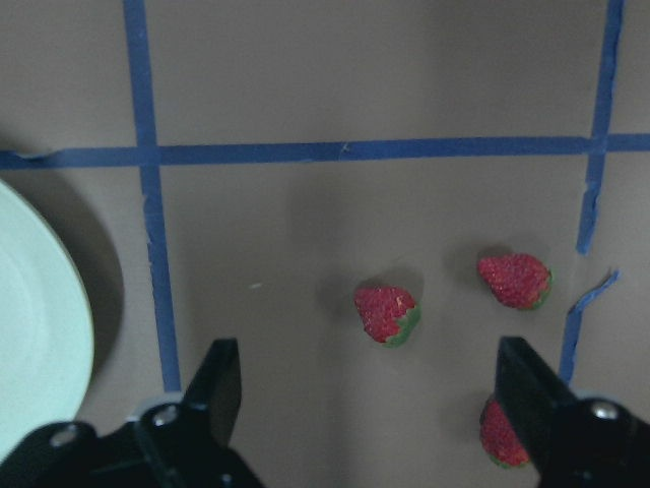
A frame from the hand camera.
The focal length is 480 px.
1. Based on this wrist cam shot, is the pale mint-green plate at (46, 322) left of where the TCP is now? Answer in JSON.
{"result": true}
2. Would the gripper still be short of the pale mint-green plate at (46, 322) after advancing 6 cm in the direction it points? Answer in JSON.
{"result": true}
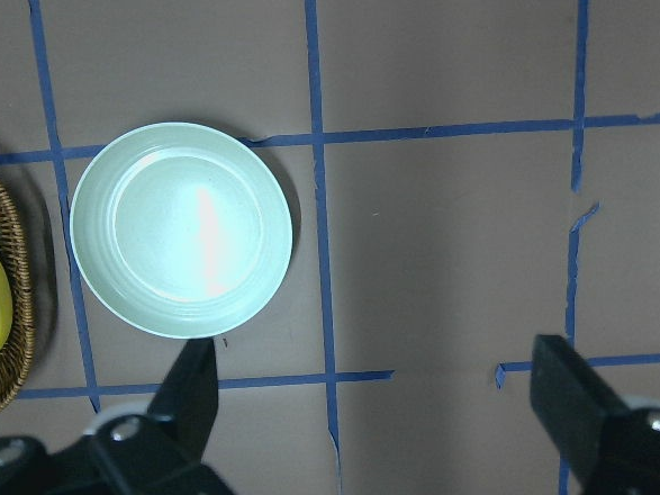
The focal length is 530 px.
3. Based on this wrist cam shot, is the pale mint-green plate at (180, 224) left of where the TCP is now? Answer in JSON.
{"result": true}
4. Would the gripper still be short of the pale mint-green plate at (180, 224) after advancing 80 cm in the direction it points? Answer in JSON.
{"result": false}
